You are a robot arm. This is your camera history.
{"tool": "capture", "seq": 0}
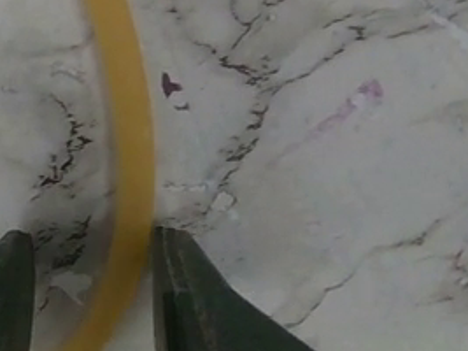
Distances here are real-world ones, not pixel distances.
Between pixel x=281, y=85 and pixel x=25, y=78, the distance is 48 millimetres.
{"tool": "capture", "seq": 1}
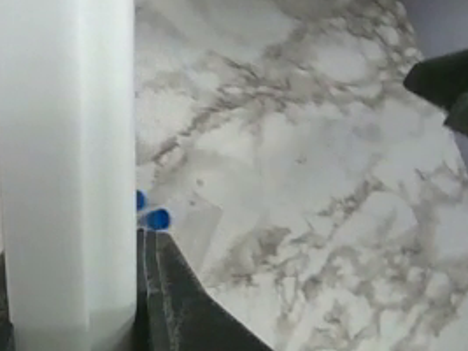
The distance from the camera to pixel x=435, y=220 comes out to 802 millimetres.
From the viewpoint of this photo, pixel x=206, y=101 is 622 millimetres away.
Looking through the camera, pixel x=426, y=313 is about 758 millimetres away.
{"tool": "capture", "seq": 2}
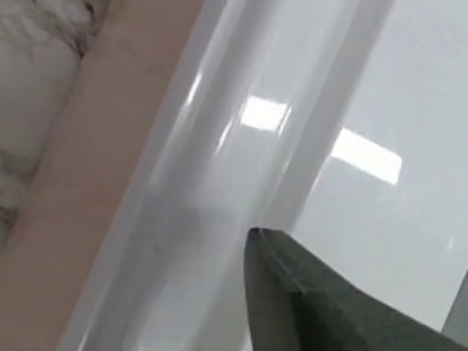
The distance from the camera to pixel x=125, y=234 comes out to 160 millimetres.
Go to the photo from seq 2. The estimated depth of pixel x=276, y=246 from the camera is 134 millimetres.
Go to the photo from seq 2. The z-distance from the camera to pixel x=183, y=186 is 159 millimetres.
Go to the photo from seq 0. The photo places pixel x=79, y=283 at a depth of 155 millimetres.
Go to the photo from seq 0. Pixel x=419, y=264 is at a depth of 173 millimetres.
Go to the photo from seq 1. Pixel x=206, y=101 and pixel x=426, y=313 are 312 millimetres apart.
